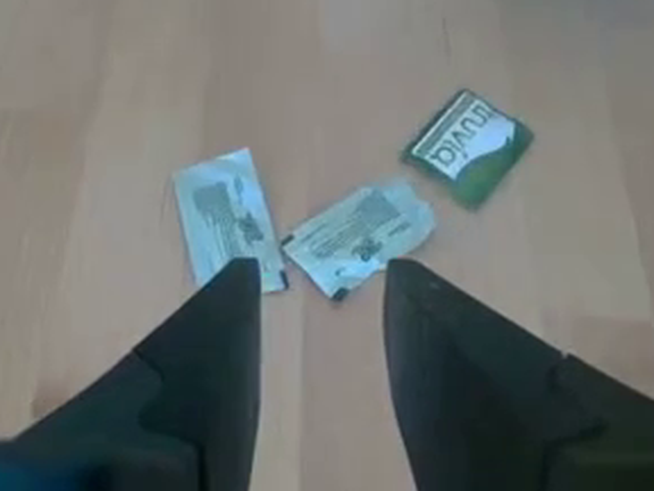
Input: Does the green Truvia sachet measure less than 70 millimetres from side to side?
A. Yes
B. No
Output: A
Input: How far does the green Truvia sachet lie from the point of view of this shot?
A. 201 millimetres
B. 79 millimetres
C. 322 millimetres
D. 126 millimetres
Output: C
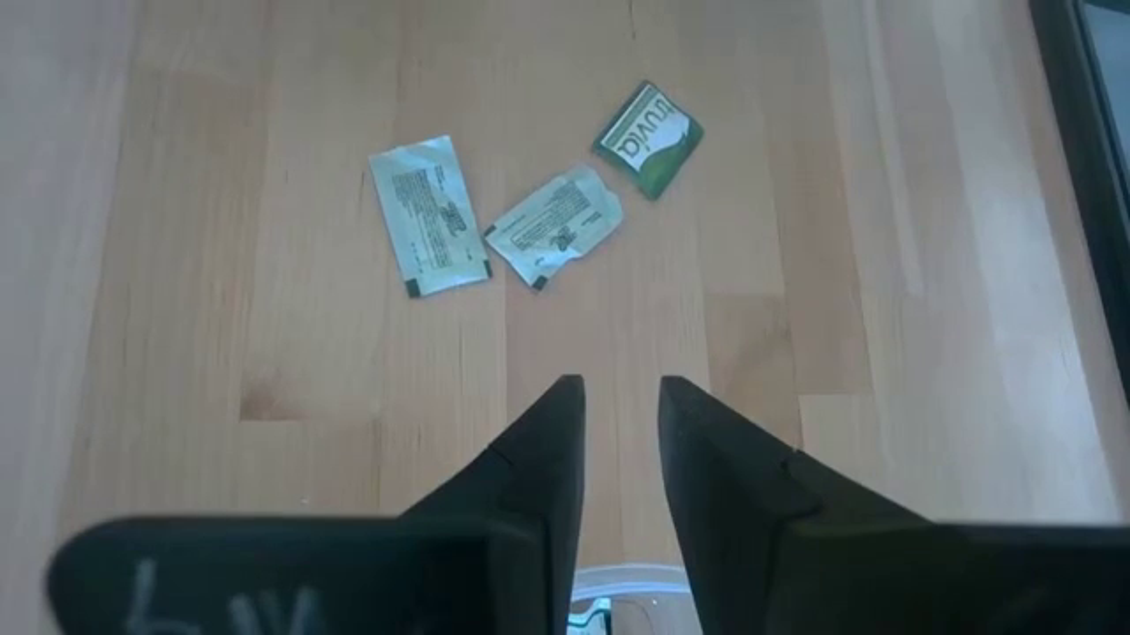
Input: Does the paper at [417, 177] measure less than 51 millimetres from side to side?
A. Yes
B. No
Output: A
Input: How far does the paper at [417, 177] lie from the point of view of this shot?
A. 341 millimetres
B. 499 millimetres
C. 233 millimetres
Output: C
